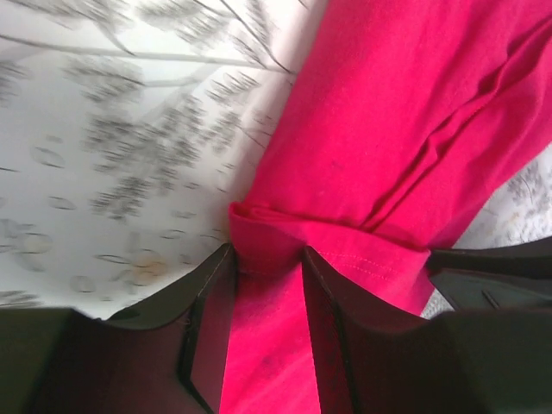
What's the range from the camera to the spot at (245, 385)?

Somewhere near 18.4 cm.

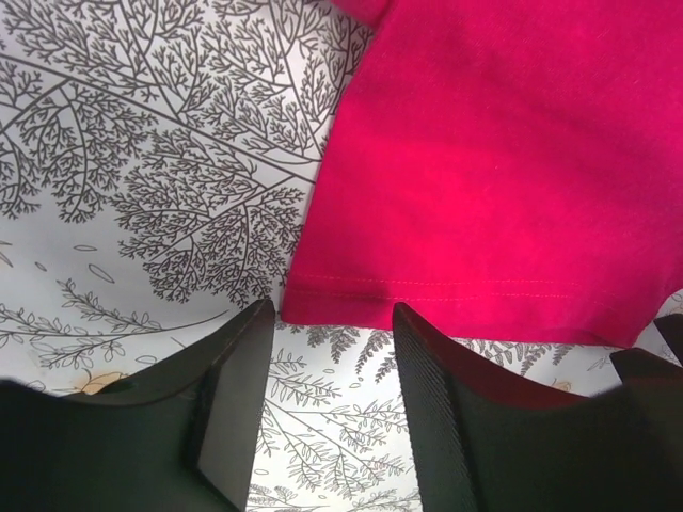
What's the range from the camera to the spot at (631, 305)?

Somewhere near 19.5 cm.

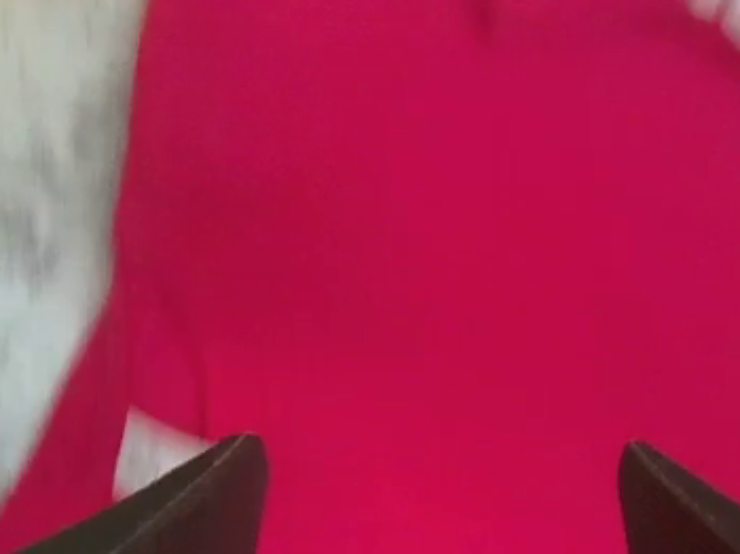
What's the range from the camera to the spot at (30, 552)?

Somewhere near 9.3 cm.

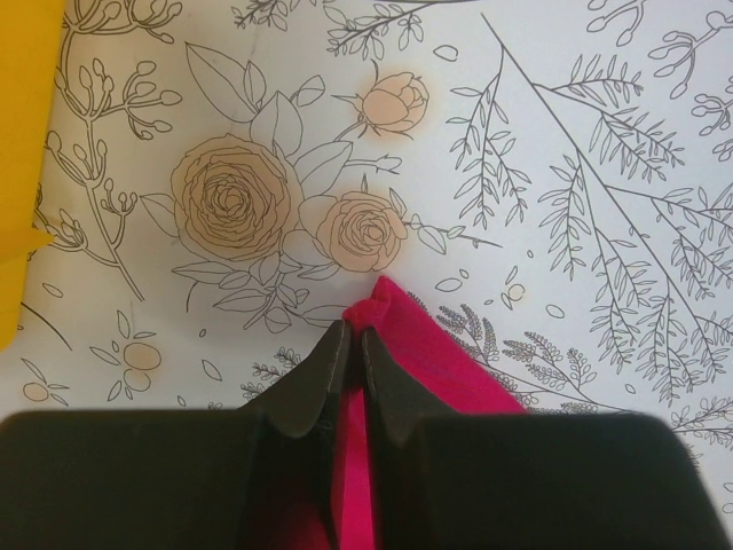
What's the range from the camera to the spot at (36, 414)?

Somewhere near 3.4 cm.

